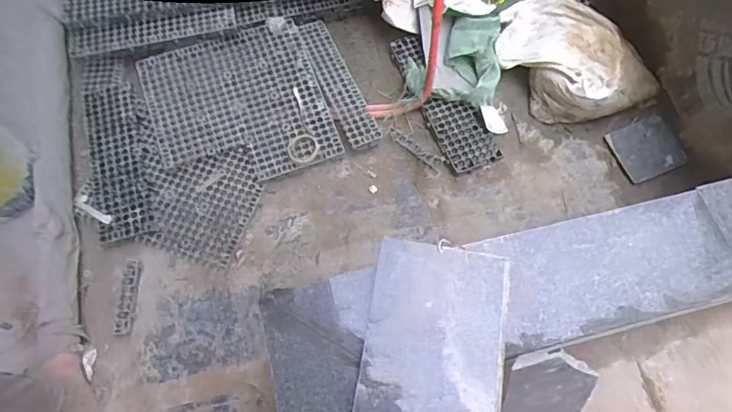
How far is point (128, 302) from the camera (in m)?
1.280
